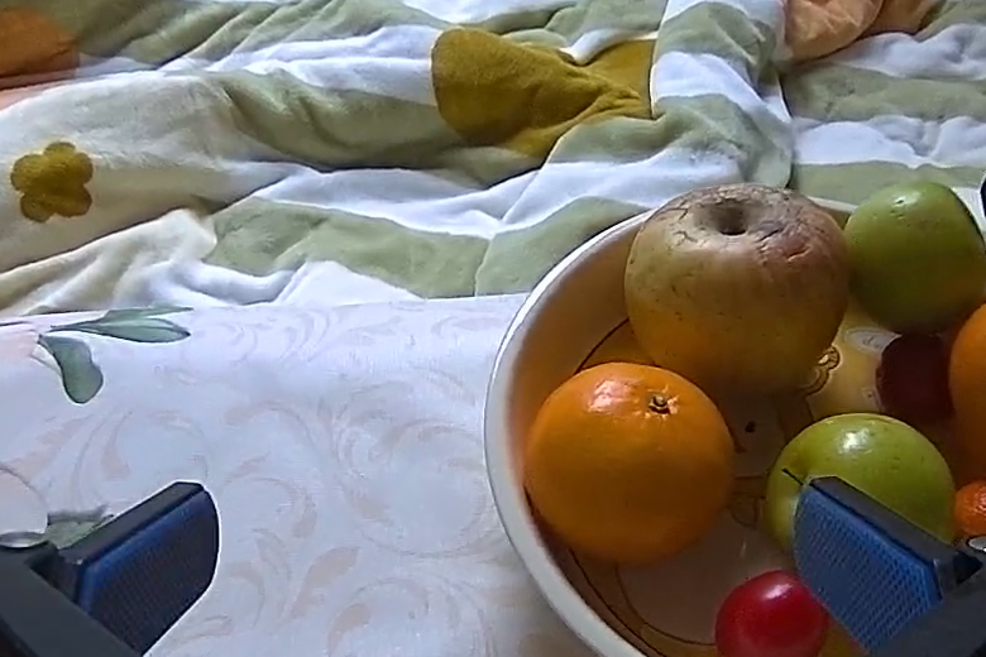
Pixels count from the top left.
Which side edge, left or right, could the small red fruit at pixel (772,624) reach with the shorter sideways trip? right
If this photo were printed on thin paper and viewed from the back against a light, which side would the small red fruit at pixel (772,624) be on, left or right? left
